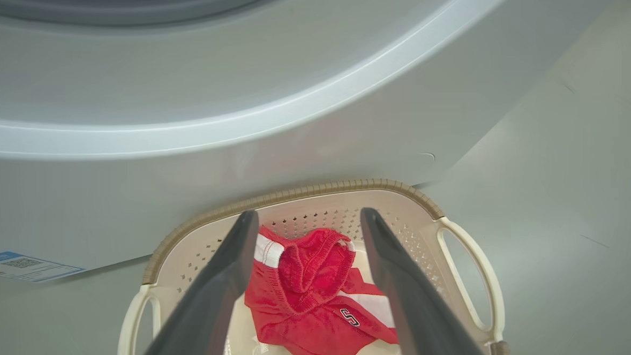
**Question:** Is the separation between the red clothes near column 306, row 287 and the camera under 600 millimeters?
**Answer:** Yes.

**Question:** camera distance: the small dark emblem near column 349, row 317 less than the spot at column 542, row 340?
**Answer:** Yes.

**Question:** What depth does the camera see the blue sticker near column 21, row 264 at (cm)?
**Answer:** Somewhere near 22.7 centimeters.

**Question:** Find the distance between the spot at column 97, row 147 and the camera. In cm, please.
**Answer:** 14.7 centimeters, roughly.

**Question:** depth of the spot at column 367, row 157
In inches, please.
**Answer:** That's 9.9 inches.

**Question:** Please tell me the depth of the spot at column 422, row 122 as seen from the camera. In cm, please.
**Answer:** About 22.7 centimeters from the camera.

